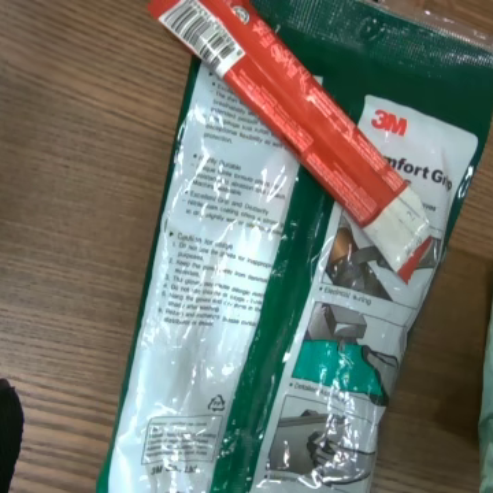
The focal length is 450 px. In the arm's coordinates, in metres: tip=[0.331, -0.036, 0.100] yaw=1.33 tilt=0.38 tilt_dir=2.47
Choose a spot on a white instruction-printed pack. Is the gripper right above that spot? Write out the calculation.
White instruction-printed pack: pixel (281, 308)
Spot straight below the gripper: (231, 298)
Offset right in the picture ≈ 0.023 m
Offset up in the picture ≈ -0.006 m
Picture right, in the arm's axes = (cos(yaw), sin(yaw)) = (cos(1.33), sin(1.33)) = (0.238, 0.971)
Picture up, in the arm's axes = (-sin(yaw), cos(yaw)) = (-0.971, 0.238)
Move = offset right * picture right + offset up * picture up = 0.023 * (0.238, 0.971) + (-0.006) * (-0.971, 0.238) = (0.011, 0.021) m
New position = tip + move = (0.331, -0.036) + (0.011, 0.021) = (0.342, -0.015) m
Length of the move = sqrt(0.011^2 + 0.021^2) = 0.024 m
Lined up (within 0.02 m)? 0.024 >= 0.02, so no
